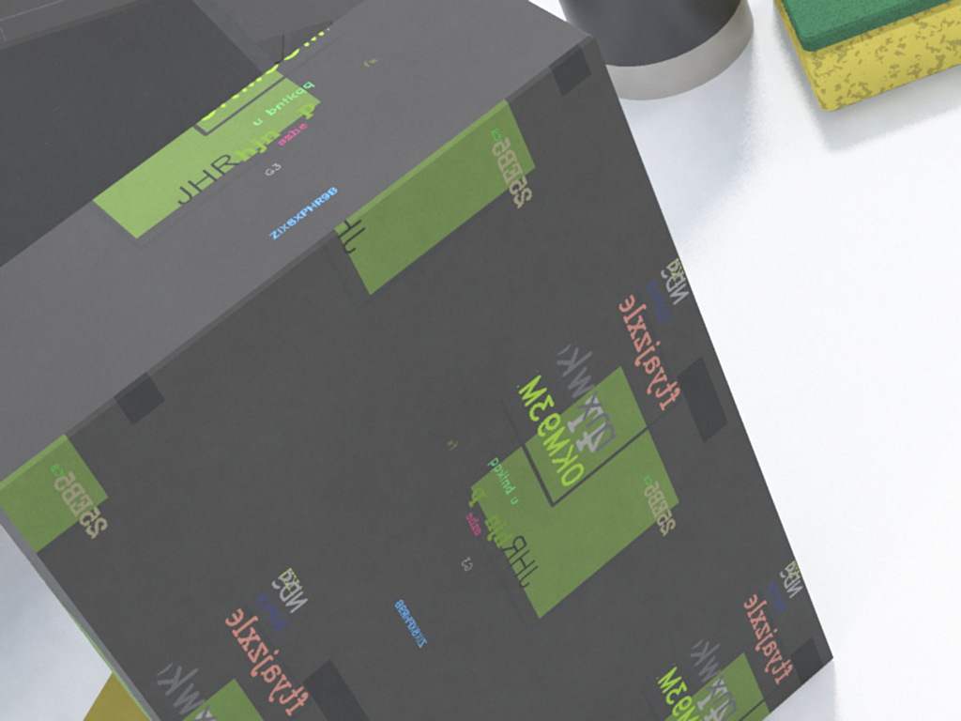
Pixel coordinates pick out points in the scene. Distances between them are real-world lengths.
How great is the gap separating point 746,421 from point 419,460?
20.2 cm

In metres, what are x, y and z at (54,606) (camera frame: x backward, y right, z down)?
(-0.691, -0.129, 0.075)

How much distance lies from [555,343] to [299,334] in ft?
0.210

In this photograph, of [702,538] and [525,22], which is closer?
[525,22]

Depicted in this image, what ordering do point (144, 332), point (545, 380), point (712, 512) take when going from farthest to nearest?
1. point (712, 512)
2. point (545, 380)
3. point (144, 332)

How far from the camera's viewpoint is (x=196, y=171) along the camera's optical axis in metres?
0.455

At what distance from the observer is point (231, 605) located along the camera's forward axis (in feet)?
1.489

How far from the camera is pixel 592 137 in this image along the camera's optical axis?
1.488 feet

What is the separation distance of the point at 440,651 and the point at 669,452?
0.223ft

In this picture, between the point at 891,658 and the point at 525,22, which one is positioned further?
the point at 891,658

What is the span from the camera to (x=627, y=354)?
1.598 feet

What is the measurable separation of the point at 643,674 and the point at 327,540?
111mm

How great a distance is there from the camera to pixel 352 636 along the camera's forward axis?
0.477m

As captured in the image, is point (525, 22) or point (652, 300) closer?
point (525, 22)

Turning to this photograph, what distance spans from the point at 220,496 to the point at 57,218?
239 mm

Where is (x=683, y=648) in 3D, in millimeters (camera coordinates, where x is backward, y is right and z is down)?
(-544, 49, 69)

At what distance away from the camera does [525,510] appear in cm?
49.1

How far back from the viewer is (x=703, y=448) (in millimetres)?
515

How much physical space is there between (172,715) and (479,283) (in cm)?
10.7

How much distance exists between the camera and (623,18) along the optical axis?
73.8 centimetres

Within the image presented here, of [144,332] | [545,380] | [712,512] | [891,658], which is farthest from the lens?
[891,658]

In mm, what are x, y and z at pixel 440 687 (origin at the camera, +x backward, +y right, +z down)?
(-500, -9, 72)

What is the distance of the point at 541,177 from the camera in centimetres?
45.1
